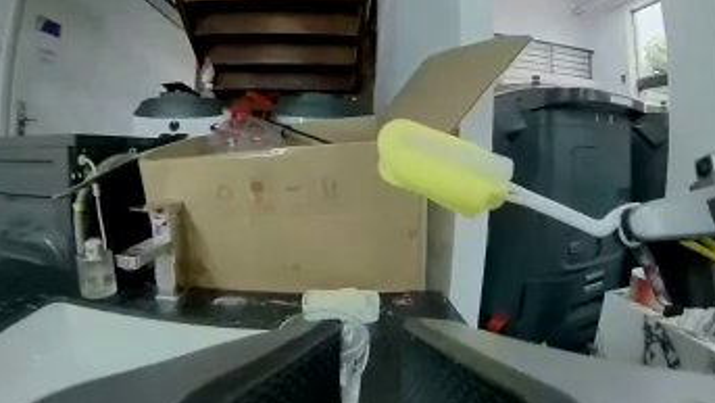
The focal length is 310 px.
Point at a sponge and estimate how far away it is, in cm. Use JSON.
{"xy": [455, 174], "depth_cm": 18.0}
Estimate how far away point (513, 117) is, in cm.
89.9
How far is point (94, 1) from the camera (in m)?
2.13
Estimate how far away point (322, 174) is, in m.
0.51
